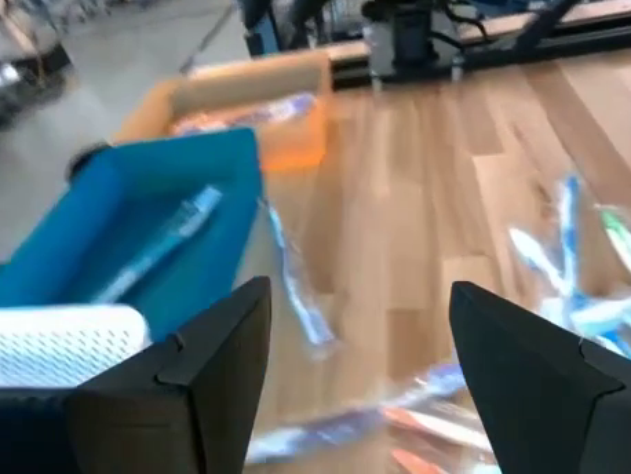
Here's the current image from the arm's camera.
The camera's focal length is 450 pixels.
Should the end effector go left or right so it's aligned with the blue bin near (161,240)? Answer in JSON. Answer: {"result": "left"}
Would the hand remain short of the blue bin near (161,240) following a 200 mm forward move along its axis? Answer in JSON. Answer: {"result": true}
